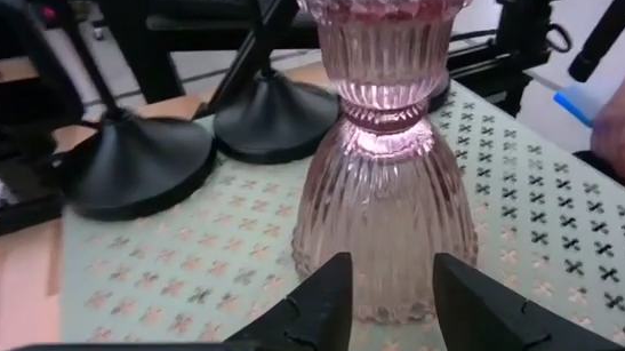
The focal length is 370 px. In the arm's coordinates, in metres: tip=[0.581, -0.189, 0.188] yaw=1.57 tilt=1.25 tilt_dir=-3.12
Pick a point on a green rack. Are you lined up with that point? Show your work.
Green rack: at (563, 234)
Where the gripper would land, going straight down: (394, 280)
Gap right in the image ≈ 0.067 m
Gap up in the image ≈ 0.029 m
Image right, in the arm's axes = (cos(yaw), sin(yaw)) = (cos(1.57), sin(1.57)) = (0.001, 1.000)
Image up, in the arm's axes = (-sin(yaw), cos(yaw)) = (-1.000, 0.001)
Move = gap right * image right + gap up * image up = 0.067 * (0.001, 1.000) + 0.029 * (-1.000, 0.001) = (-0.029, 0.067) m
New position = tip + move = (0.581, -0.189) + (-0.029, 0.067) = (0.552, -0.122) m
Length of the move = sqrt((-0.029)^2 + 0.067^2) = 0.073 m
Lined up (within 0.02 m)? 0.073 >= 0.02, so no
